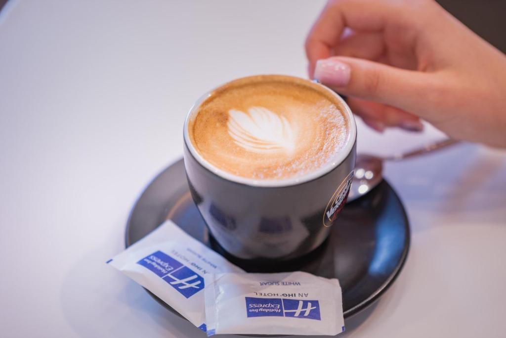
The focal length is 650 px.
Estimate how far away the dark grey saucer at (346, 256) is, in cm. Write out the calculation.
Opposite edges: (149, 182), (403, 265)
True size ≈ 14.9 cm
Size in pixels = √((403 - 149)² + (265 - 182)²) = 267 px
Distance from the camera = focal length × true size / size in pixels = 650 × 14.9 / 267 = 36.3 cm
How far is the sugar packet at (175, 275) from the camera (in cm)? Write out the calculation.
Opposite edges: (107, 261), (205, 329)
True size ≈ 6.1 cm
Size in pixels = √((205 - 107)² + (329 - 261)²) = 119 px
Distance from the camera = focal length × true size / size in pixels = 650 × 6.1 / 119 = 33.3 cm
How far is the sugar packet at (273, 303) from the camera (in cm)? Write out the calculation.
Opposite edges: (204, 303), (342, 304)
True size ≈ 6.7 cm
Size in pixels = √((342 - 204)² + (304 - 303)²) = 138 px
Distance from the camera = focal length × true size / size in pixels = 650 × 6.7 / 138 = 31.6 cm
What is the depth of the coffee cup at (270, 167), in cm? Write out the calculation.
Opposite edges: (270, 74), (270, 259)
True size ≈ 9.2 cm
Size in pixels = 259 - 74 = 185 px
Distance from the camera = focal length × true size / size in pixels = 650 × 9.2 / 185 = 32.3 cm
